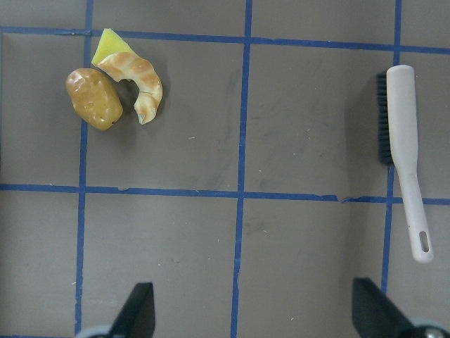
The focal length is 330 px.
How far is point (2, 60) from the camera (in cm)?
48.7
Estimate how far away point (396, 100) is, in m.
0.457
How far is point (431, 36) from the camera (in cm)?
50.4
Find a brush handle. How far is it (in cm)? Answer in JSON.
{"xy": [402, 115], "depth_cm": 45.8}
